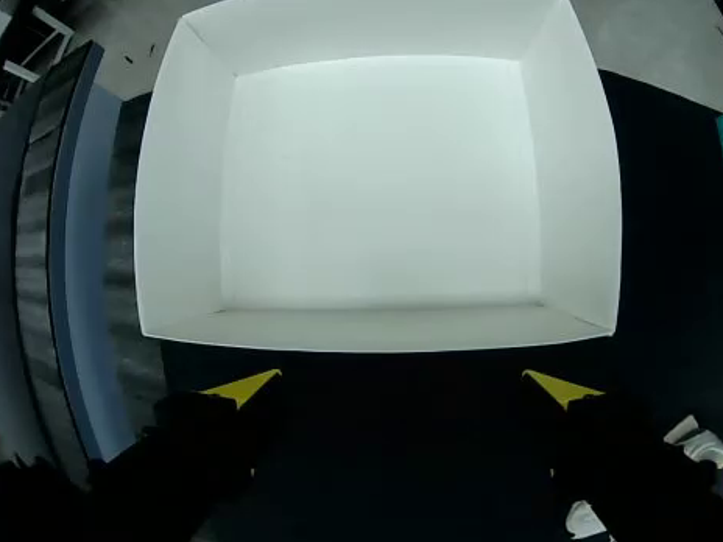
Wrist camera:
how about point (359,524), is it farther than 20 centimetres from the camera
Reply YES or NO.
YES
